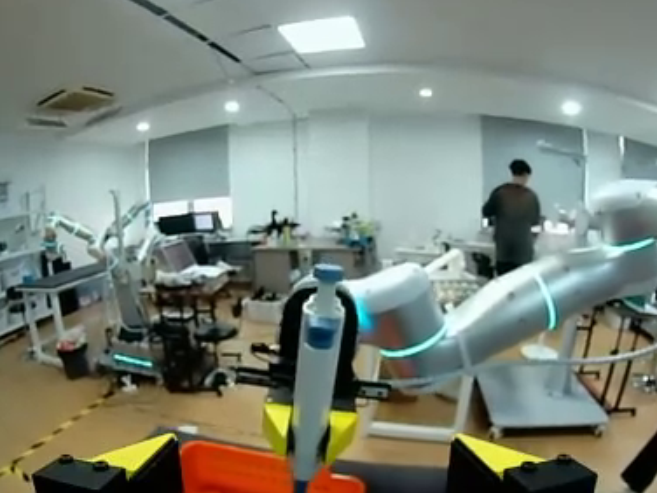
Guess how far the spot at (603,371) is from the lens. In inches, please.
92.0
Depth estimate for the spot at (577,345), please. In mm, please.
2871
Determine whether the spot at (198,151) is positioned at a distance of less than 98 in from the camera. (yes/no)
No.
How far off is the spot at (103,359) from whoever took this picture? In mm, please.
2438
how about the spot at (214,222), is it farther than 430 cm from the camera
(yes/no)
Yes.
